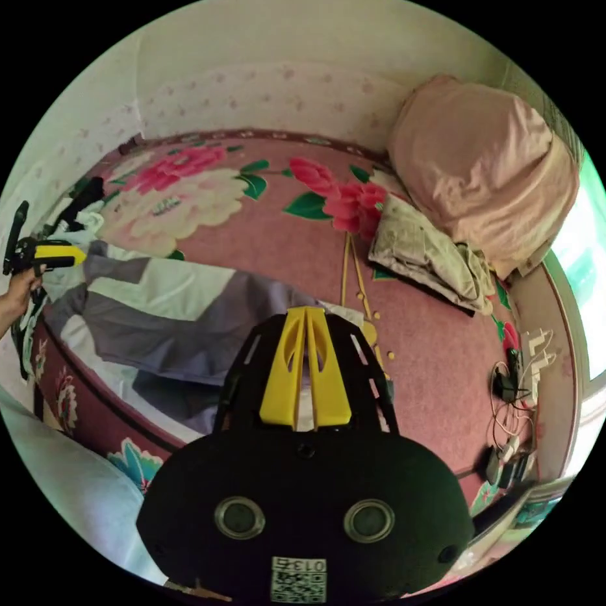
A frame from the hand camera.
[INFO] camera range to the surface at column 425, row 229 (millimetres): 379
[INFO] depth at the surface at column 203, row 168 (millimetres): 619
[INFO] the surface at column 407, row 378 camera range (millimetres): 306
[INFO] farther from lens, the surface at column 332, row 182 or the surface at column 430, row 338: surface at column 332, row 182
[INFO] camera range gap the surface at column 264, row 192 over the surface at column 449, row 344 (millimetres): 183
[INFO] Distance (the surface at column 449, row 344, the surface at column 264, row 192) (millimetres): 693
